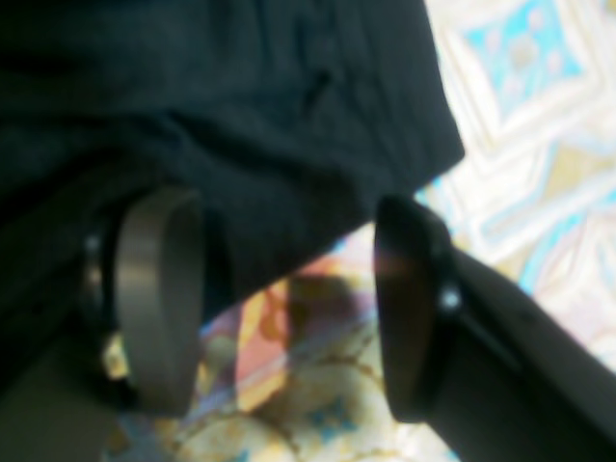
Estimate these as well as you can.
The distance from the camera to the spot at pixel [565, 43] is 15.2cm.
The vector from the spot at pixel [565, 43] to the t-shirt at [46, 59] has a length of 13.4cm.
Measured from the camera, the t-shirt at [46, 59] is 11.8cm away.
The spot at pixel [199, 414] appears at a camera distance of 13.5cm.
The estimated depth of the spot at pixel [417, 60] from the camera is 14.4cm.
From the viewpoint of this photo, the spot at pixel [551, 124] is 15.1cm away.
